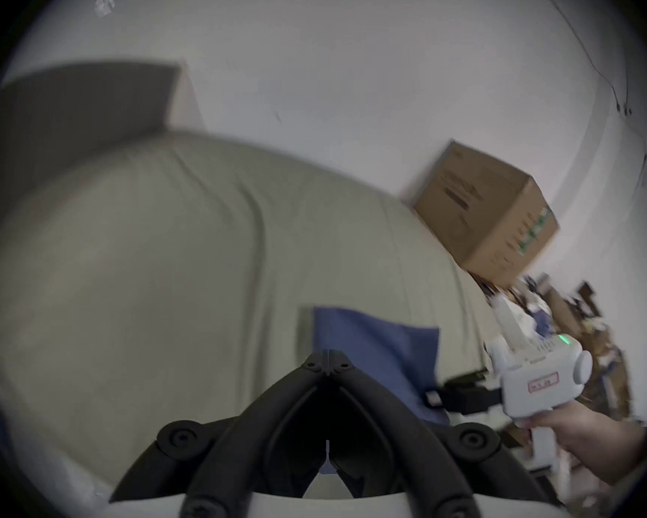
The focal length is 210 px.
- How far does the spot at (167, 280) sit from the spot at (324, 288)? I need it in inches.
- 9.6 inches.
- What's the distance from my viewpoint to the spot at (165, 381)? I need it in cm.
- 15.2 centimetres.
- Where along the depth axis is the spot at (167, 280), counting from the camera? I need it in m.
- 0.238 metres.
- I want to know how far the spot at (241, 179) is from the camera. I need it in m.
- 0.548 metres.
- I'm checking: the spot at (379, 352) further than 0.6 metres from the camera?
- No.
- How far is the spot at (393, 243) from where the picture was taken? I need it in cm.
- 61.8 centimetres.
